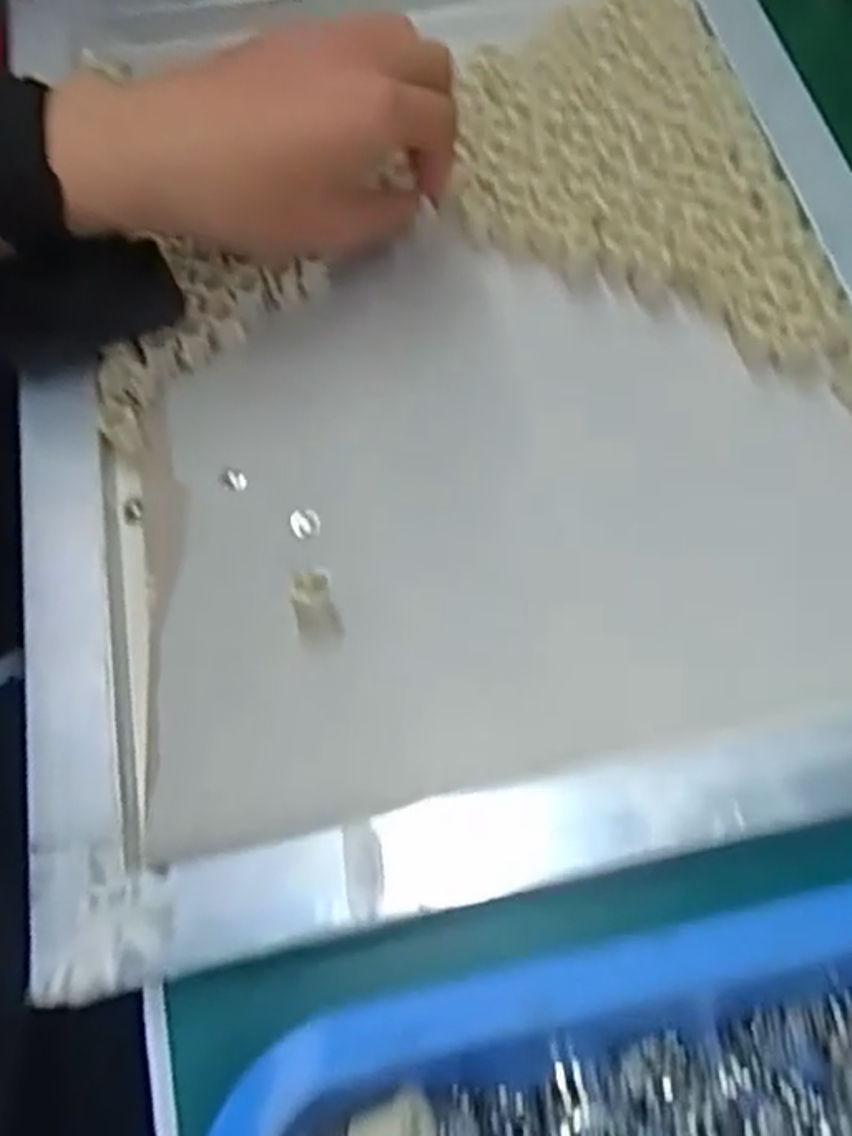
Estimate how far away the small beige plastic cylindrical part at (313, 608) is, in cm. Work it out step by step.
Edge pixels: (305, 572), (323, 645)
Physical size ~ 2.7 cm
Apparent size = sqrt((323 - 305)**2 + (645 - 572)**2) = 75 px
Focal length ~ 1050 px
Depth = focal length * physical size / apparent size = 1050 * 2.7 / 75 = 37.8 cm
